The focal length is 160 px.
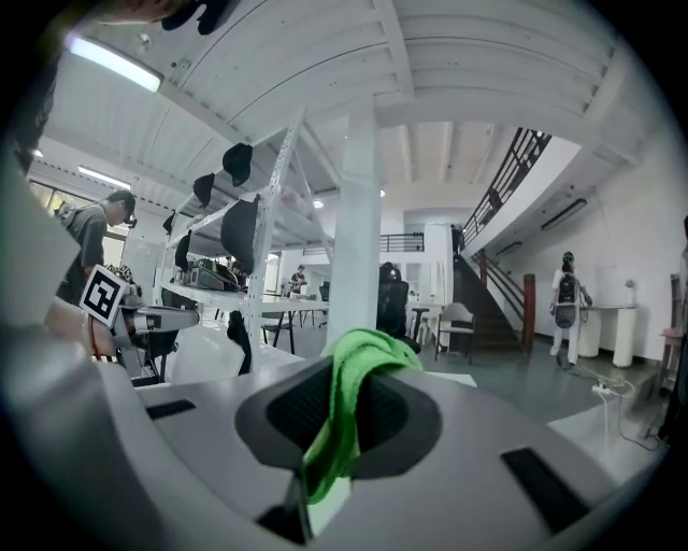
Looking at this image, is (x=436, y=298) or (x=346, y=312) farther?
(x=436, y=298)

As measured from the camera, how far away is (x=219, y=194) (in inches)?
42.39

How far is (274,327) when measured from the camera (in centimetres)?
147.2

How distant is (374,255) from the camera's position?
0.877 meters

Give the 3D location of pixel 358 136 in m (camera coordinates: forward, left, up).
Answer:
(0.961, -0.082, 1.029)

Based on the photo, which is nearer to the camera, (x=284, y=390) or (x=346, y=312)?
(x=284, y=390)

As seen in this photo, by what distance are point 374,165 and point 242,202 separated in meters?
0.822

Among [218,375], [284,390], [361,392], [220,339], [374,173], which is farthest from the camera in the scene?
[374,173]

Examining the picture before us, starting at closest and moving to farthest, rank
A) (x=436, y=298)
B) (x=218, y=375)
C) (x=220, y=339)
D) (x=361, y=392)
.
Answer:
(x=361, y=392)
(x=218, y=375)
(x=220, y=339)
(x=436, y=298)

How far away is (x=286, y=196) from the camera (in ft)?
1.929

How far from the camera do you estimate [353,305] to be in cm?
80.8

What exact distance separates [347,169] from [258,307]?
0.972 m

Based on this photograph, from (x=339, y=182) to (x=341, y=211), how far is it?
12.14 inches

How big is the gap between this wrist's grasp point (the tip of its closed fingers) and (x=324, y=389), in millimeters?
25

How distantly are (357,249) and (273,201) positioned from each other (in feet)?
1.552

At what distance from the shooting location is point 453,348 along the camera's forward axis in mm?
2156

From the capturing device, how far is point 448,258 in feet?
7.858

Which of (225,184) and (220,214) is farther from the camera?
(225,184)

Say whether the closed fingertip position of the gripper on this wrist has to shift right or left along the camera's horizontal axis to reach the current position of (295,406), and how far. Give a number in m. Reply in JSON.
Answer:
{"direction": "left", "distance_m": 0.018}

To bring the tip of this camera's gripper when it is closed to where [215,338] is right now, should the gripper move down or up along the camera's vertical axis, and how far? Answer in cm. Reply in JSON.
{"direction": "down", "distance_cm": 17.6}

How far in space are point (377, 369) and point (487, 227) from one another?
15.873 feet

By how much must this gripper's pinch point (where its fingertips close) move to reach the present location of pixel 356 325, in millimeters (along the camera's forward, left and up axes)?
(681, -52, -189)

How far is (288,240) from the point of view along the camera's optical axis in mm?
1100

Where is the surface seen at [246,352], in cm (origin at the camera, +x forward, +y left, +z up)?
(43.1, 31.4, -23.5)

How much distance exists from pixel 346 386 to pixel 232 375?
0.508 metres

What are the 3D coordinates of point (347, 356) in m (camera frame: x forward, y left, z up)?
(0.100, 0.000, -0.052)

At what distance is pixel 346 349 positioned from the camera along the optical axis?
0.337 ft
